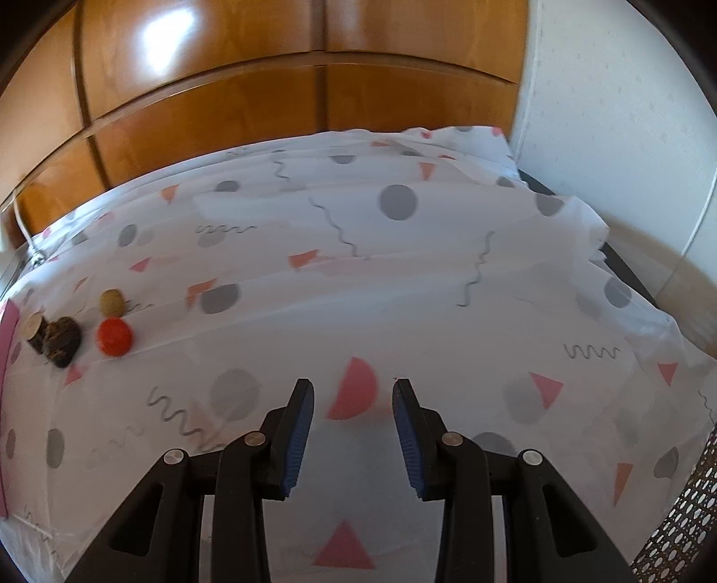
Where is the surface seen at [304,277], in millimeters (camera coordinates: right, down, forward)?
(-34, -24, 191)

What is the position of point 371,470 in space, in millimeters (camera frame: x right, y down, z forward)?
(9, 73, 112)

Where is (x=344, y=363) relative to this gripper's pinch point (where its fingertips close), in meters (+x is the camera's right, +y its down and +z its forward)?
(-0.006, -0.008, 0.021)

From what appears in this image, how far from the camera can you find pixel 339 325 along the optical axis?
166mm

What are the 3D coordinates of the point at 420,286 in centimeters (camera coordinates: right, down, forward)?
(4.7, -1.8, 18.6)

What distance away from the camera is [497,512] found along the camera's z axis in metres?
0.10

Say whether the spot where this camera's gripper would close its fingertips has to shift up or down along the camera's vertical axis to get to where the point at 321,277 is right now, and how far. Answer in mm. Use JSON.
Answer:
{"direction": "up", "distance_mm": 61}

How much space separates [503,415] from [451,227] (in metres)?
0.15

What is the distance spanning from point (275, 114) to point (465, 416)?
0.44 metres

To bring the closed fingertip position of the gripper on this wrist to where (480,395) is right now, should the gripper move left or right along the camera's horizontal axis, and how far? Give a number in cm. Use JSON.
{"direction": "right", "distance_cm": 7.0}

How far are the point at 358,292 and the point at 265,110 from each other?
1.118 ft

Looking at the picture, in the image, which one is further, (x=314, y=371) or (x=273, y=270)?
(x=273, y=270)

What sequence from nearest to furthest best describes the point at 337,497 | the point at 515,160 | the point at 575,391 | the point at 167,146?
1. the point at 337,497
2. the point at 575,391
3. the point at 167,146
4. the point at 515,160

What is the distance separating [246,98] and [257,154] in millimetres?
96

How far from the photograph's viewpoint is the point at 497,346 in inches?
6.17

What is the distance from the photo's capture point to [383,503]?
0.10 metres

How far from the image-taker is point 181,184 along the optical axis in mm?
244

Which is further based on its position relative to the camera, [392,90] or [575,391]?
[392,90]

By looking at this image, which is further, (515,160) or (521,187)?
(515,160)

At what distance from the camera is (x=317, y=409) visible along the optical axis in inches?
5.20

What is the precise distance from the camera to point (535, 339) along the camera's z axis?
0.524 ft

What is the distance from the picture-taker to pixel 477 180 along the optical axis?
0.974 ft

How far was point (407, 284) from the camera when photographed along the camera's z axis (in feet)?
0.61

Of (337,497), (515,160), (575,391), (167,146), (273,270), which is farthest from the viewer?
(515,160)

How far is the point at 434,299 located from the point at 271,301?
0.358 ft

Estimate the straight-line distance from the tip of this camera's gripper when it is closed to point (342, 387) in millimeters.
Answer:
13

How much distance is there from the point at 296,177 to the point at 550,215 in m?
0.26
